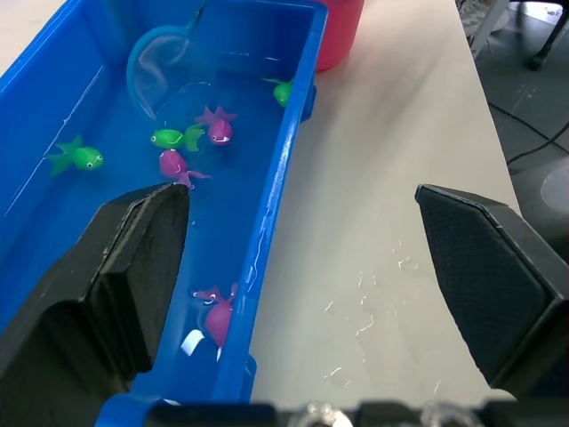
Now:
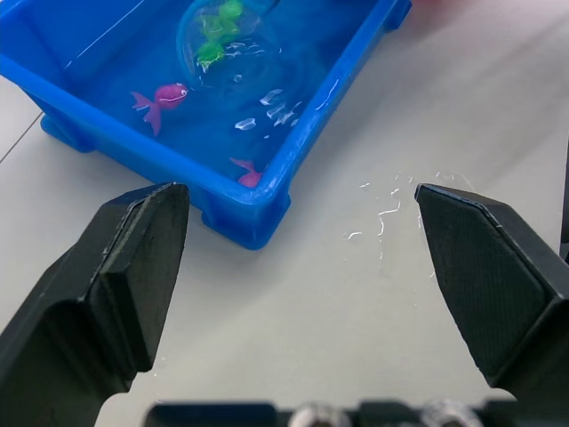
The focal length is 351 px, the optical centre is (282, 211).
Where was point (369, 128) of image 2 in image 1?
[313, 234]
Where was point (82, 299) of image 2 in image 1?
on the gripper
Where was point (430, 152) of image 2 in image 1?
[384, 240]
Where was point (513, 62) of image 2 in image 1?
[430, 117]
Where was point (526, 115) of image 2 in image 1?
[462, 168]
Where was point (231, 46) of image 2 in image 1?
hidden
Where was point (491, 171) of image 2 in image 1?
hidden
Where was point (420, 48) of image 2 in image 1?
[339, 128]
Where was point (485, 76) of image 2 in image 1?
[410, 138]
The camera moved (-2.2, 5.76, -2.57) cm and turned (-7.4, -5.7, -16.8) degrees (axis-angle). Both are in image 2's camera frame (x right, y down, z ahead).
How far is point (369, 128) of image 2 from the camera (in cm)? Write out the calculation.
Same point in image 1: (313, 234)
Lens distortion: small
Without the rotation = (313, 234) rotated by (7.4, 5.7, 16.8) degrees = (347, 202)
Disparity in y = 202 − 128 = 74 px
Pixels from centre = 202 − 211 = -9 px
Depth = (focal length × move down − pixels from centre × move ahead) / disparity = (351 × 5.76 − (-9) × (-2.57)) / 74 = (2021.76 − 23.13) / 74 = 1998.63 / 74 = 27.0 cm
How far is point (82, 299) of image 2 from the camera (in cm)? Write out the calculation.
Same point in image 1: it moves with the camera, so can't triangulate
Depth by eye ≈ 5.3 cm
